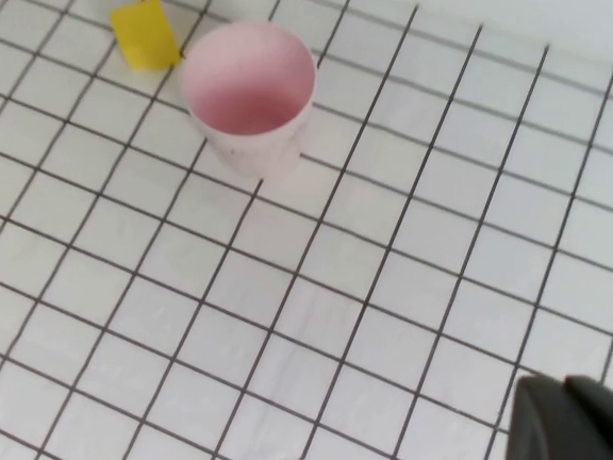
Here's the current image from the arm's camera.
Any idea how far pixel column 163, row 249 is from pixel column 515, row 89 in centimetres? -> 29.6
how far apart pixel column 235, row 85 and pixel column 519, row 215
Report lengths in centimetres. -> 22.7
Is pixel column 250, row 230 at less than 33 cm from the camera? (Y/N) -> N
How far off is pixel column 362, row 25 from whoever took this picture in centimetres? -> 52.9
What's the distance from my viewpoint to pixel column 519, row 215 in centimetres? -> 47.3
Please determine how far apart pixel column 362, row 25 and pixel column 612, row 379 are. Report lengths in centimetres. -> 32.4
How far off is pixel column 515, row 89 from whoever took this picture in centimetres? -> 50.8
